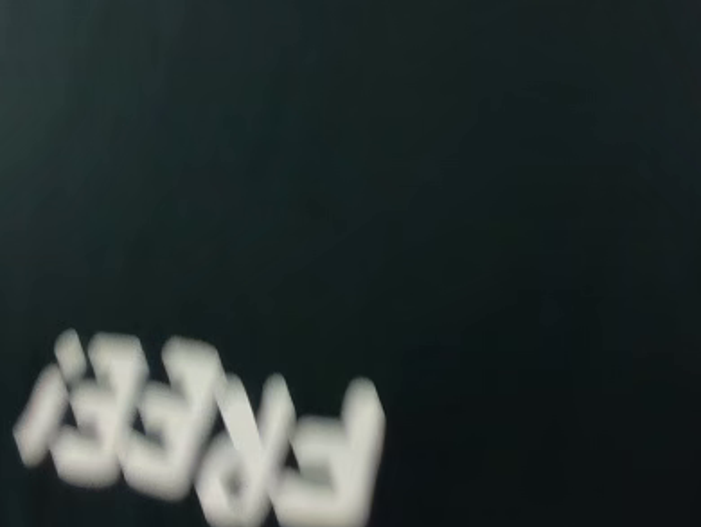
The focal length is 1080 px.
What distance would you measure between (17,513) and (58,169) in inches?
6.37

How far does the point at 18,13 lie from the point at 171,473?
0.970 ft

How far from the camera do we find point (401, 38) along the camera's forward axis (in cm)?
41.6

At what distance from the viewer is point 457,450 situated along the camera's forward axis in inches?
13.05

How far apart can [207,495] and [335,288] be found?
85 millimetres

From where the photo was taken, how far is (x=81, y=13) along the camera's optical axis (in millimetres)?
540

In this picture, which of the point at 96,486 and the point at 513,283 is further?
the point at 96,486

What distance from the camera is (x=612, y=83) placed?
357 millimetres

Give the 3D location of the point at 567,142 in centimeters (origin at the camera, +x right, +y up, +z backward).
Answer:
(7.0, 3.9, -35.7)

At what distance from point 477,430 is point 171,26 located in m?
0.259

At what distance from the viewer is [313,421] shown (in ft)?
1.197

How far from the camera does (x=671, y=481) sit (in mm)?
293

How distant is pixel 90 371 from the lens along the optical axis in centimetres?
43.5

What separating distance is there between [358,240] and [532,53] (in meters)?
0.087

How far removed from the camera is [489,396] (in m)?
0.333

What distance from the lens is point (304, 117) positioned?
428 millimetres

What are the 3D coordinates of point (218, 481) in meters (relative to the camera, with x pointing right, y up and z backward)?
(-0.046, -0.076, -0.376)

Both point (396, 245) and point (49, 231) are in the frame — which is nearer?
point (396, 245)

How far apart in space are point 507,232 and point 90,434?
0.599 ft

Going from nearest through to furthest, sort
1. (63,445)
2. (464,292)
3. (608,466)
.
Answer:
(608,466) < (464,292) < (63,445)

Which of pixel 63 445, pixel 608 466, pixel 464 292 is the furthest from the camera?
pixel 63 445

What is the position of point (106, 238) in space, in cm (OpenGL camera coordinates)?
(-10.4, 1.1, -46.3)
